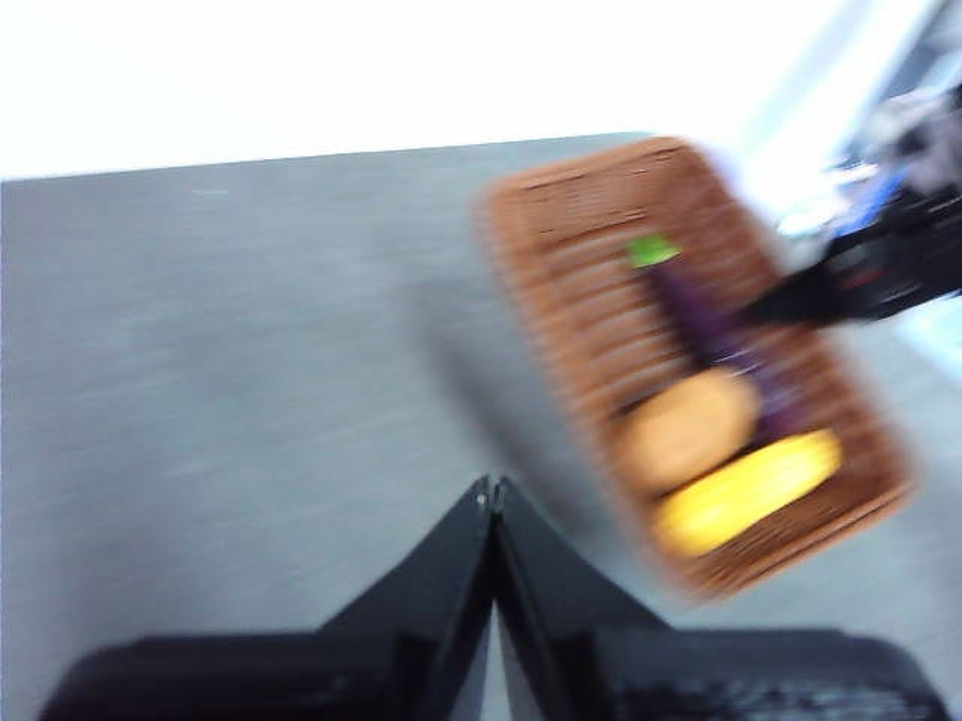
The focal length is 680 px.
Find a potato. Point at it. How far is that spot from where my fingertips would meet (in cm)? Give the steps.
Where the fingertips would meet: at (492, 499), depth ≈ 13.3 cm
Potato: at (696, 424), depth ≈ 42.3 cm
Ahead = object depth − fingertip depth = 42.3 − 13.3 = 29.0 cm
Right of the fingertips ≈ 12.6 cm
Down from the fingertips ≈ 1.2 cm
Straight-line distance = √(ahead² + right² + down²) = √(29.0² + 12.6² + 1.2²) = 31.6 cm
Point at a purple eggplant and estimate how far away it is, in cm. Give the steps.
Location: (713, 334)
Edge pixels: (694, 352), (735, 322)
Size in pixels = √((735 − 694)² + (352 − 322)²) = 51 px
Real size ≈ 3.8 cm
Distance = focal length × real size ÷ size in pixels = 680 × 3.8 ÷ 51 = 50.7 cm
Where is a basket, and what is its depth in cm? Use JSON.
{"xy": [565, 218], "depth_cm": 52.6}
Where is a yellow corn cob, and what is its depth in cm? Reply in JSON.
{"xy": [713, 509], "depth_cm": 40.2}
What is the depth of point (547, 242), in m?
0.525
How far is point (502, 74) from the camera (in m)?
0.850
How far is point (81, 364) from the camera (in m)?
0.527
